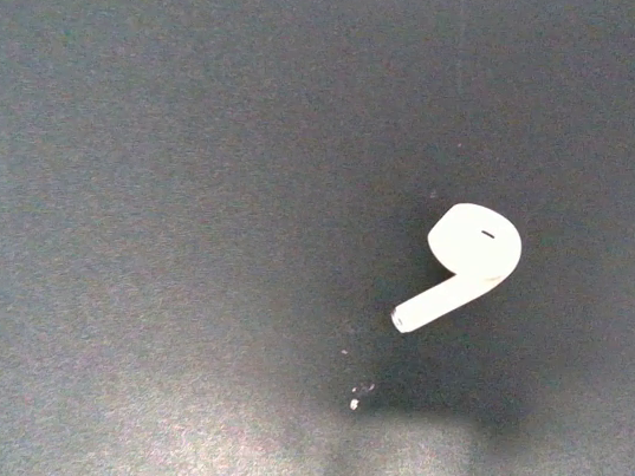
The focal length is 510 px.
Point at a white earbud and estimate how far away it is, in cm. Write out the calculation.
Pixel: (473, 239)
Edges: (396, 325), (503, 217)
Apparent span = √((503 - 396)² + (325 - 217)²) = 152 px
Actual span ≈ 3.2 cm
Depth = focal length × actual span / apparent span = 510 × 3.2 / 152 = 10.7 cm
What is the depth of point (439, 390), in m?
0.117
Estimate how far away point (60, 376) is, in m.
0.117
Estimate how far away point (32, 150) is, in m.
0.109
